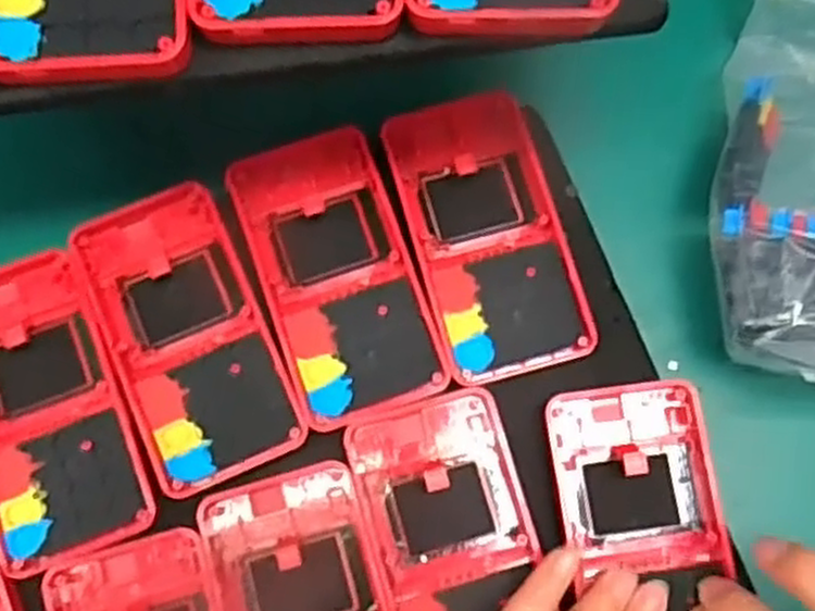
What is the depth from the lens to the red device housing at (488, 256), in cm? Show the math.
Opposite edges: (439, 104), (529, 373)
True size across the view ≈ 12.2 cm
Size in the image = √((529 − 439)² + (373 − 104)²) = 284 px
Focal length ≈ 850 px
Depth = focal length × true size / size in the image = 850 × 12.2 / 284 = 36.5 cm
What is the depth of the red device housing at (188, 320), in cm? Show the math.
Opposite edges: (130, 204), (240, 474)
True size across the view ≈ 12.2 cm
Size in the image = √((240 − 130)² + (474 − 204)²) = 292 px
Depth = focal length × true size / size in the image = 850 × 12.2 / 292 = 35.5 cm
